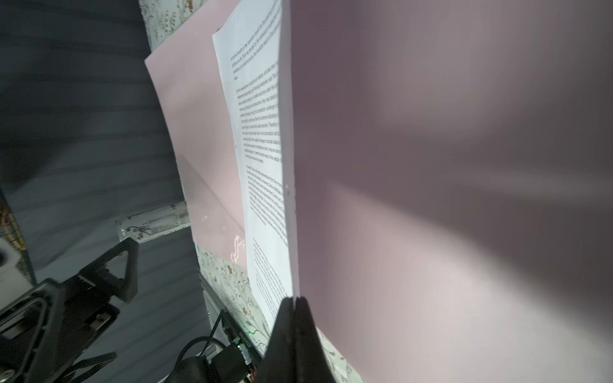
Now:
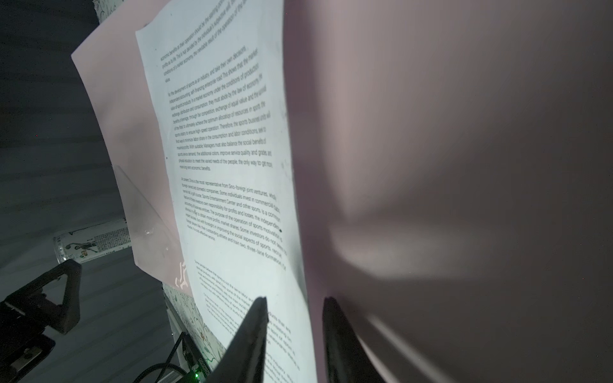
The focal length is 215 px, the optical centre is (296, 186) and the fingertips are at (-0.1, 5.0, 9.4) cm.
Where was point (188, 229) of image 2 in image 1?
[250, 210]
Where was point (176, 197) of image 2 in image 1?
[242, 181]
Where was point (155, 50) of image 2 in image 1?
[226, 51]
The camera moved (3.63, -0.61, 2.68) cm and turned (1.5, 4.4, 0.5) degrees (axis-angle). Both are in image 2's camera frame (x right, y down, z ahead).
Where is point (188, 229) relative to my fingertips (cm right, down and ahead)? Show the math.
Match in image 1: (250, 210)
Lens distortion: small
Corrected for the turn = (250, 210) rotated by (-1.5, -4.4, -0.5) degrees = (232, 217)
Parallax in x = 232 - 188 = 44 px
Pixels from centre = 232 - 296 = -64 px
Depth = (focal length * move right - pixels from centre * move ahead) / parallax = (215 * 3.63 - (-64) * 2.68) / 44 = (780.45 - (-171.52)) / 44 = 951.97 / 44 = 21.6 cm
Right of the camera ≈ -10.8 cm
Down from the camera ≈ 4.1 cm
Offset = (right, down, depth) - fingertips = (-10.8, 4.1, 21.6) - (-0.1, 5.0, 9.4) = (-10.7, -0.9, 12.2) cm
If I closed now, would that point be between the fingertips? no
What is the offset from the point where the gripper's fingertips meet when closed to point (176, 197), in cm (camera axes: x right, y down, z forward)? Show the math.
Match in image 1: (242, 181)
Lens distortion: small
Corrected for the turn = (242, 181) rotated by (-1.5, -4.4, -0.5) degrees = (224, 187)
Parallax in x = 224 - 176 = 48 px
Pixels from centre = 224 - 296 = -72 px
Depth = (focal length * move right - pixels from centre * move ahead) / parallax = (215 * 3.63 - (-72) * 2.68) / 48 = (780.45 - (-192.96)) / 48 = 973.41 / 48 = 20.3 cm
Right of the camera = (x - centre x) * depth / focal length = (176 - 296) * 20.3 / 215 = -11.3 cm
Down from the camera = (y - centre y) * depth / focal length = (197 - 186) * 20.3 / 215 = 1.0 cm
Offset = (right, down, depth) - fingertips = (-11.3, 1.0, 20.3) - (-0.1, 5.0, 9.4) = (-11.2, -4.0, 10.9) cm
If I closed now, would that point be between the fingertips? no
